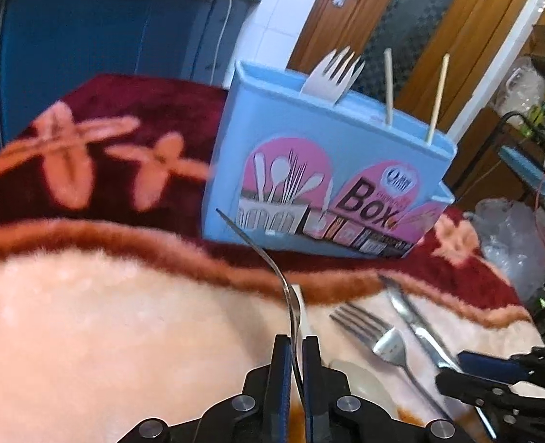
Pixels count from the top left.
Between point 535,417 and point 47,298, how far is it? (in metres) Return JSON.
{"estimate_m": 0.27}
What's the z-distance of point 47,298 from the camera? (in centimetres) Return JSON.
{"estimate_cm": 12}
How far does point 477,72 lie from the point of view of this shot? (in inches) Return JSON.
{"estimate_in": 42}
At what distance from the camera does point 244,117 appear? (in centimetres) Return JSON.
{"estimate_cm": 15}
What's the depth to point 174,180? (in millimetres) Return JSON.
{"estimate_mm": 228}
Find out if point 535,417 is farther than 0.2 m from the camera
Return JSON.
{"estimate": false}
